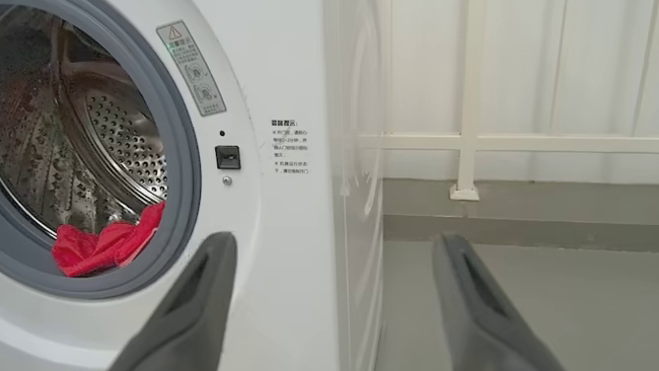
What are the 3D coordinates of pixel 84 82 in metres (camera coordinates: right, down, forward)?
(-0.384, -0.162, 0.758)

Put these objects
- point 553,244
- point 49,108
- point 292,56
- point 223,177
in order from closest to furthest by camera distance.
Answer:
point 292,56, point 223,177, point 49,108, point 553,244

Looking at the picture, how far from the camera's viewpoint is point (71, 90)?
30.39 inches

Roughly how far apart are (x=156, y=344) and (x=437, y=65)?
1.200 meters

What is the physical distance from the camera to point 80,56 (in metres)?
0.742

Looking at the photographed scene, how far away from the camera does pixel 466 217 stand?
1156mm

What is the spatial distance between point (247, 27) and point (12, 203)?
0.412 meters

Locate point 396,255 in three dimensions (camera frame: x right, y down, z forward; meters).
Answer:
(0.150, 0.157, 1.122)

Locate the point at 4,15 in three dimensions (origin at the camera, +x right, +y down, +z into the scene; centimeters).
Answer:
(-34.3, -17.9, 50.0)

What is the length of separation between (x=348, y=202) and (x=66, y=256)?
1.079ft

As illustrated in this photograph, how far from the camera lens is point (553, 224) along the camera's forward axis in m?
1.126

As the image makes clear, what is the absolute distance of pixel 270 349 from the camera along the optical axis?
1.572 ft

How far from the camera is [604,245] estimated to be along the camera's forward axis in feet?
3.658

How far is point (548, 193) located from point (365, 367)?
81.0 cm

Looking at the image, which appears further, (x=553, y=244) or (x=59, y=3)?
(x=553, y=244)

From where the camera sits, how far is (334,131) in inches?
15.82

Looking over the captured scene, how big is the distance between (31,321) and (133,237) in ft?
0.516

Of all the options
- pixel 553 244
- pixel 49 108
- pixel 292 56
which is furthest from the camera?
pixel 553 244

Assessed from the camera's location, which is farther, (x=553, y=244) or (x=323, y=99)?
(x=553, y=244)

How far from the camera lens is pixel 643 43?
3.689 feet

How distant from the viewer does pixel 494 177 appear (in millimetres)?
1337

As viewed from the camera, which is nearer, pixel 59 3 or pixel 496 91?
pixel 59 3

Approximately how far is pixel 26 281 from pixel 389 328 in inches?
22.87
